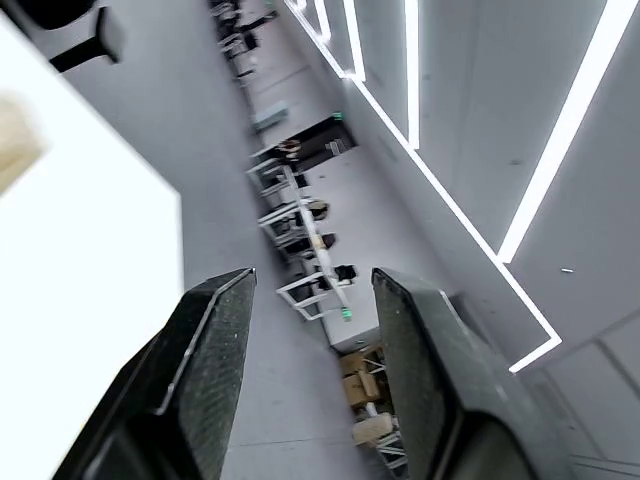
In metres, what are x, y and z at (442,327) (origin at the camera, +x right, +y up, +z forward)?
(0.026, -0.014, 0.062)

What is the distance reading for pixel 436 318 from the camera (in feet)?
0.211

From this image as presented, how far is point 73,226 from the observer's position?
40.9 cm

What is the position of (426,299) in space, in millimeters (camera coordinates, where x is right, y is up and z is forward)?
(25, -9, 70)

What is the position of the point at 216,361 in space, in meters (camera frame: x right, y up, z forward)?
(-0.023, -0.023, 0.068)

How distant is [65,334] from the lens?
1.089ft

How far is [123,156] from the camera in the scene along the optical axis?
59.4 cm

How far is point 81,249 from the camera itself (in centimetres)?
40.5

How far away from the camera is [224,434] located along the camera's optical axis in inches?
2.86

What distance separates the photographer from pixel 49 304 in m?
0.330

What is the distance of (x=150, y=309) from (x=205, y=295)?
476mm

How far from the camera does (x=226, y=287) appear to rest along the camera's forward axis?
0.255 ft

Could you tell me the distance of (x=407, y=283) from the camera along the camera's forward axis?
3.00 inches
